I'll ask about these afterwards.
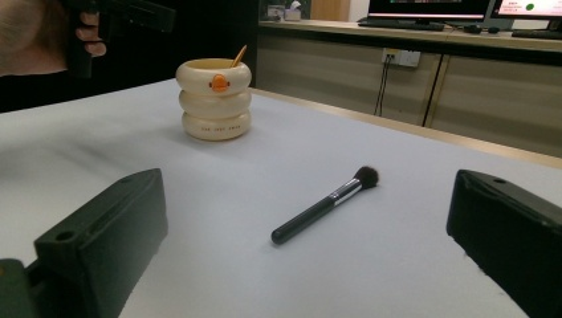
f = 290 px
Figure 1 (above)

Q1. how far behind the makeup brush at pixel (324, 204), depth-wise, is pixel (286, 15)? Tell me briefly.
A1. My estimate is 169.8 centimetres.

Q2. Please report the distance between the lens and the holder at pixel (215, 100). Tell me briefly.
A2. It's roughly 37.5 centimetres from the lens.

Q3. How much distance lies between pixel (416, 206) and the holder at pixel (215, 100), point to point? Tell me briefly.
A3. Roughly 26.8 centimetres in a straight line.

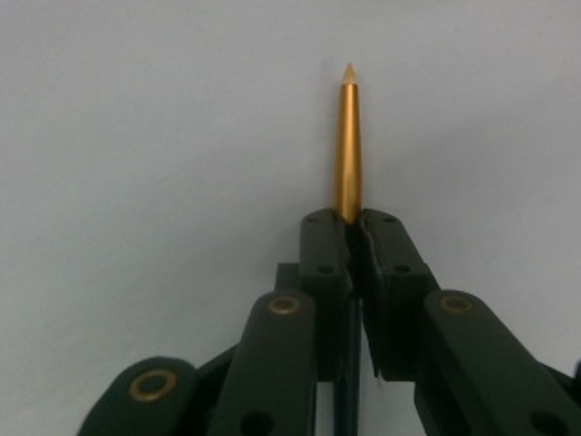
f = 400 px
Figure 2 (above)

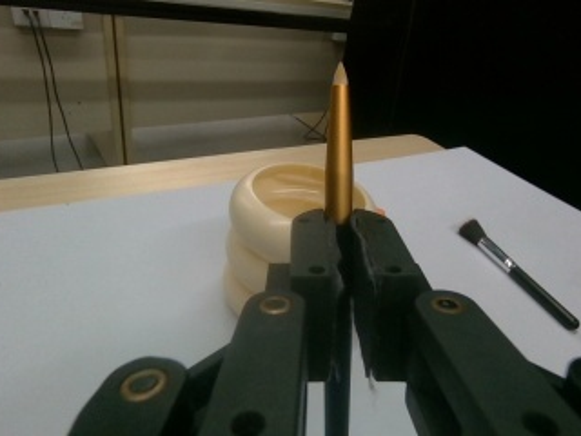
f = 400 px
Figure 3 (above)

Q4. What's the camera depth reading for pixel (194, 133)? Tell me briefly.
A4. That's 175.0 centimetres.

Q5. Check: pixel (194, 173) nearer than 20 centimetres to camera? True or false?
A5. false

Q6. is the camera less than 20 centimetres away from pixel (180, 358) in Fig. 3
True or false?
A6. false

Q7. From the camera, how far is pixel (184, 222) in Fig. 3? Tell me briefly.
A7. 37.2 centimetres.

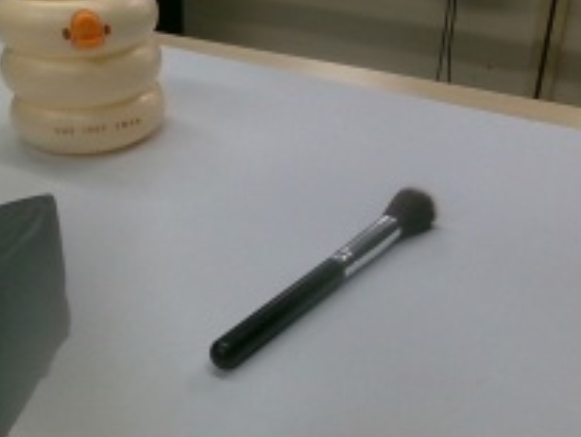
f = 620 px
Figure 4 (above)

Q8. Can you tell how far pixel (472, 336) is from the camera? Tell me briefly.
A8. About 25.6 centimetres from the camera.

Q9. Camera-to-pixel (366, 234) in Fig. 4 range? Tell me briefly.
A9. I'd estimate 30.1 centimetres.

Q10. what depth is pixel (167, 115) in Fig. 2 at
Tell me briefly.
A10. It's 10.2 centimetres away.

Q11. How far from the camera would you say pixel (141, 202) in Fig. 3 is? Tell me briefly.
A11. I'd say 38.8 centimetres.

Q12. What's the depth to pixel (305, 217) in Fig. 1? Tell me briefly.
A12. Pixel (305, 217) in Fig. 1 sits about 25.5 centimetres away.

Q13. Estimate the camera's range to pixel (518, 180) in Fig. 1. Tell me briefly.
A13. Pixel (518, 180) in Fig. 1 sits about 33.1 centimetres away.

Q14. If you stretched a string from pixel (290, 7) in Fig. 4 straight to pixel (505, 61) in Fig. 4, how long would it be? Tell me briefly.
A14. It comes to 60.4 centimetres.

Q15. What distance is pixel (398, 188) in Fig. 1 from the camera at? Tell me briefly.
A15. Close to 31.3 centimetres.

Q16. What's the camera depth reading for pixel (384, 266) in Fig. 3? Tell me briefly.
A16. Estimated at 7.7 centimetres.

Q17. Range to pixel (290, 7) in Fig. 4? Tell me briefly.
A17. Roughly 168.8 centimetres.

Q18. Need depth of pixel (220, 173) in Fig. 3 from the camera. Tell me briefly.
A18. Depth: 49.6 centimetres.

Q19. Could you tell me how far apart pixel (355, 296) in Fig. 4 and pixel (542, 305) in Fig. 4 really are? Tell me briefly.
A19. The distance is about 8.2 centimetres.

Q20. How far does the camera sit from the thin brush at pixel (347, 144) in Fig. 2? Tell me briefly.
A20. I'd say 10.2 centimetres.

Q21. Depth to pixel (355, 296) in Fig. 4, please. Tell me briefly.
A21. It's 27.8 centimetres away.

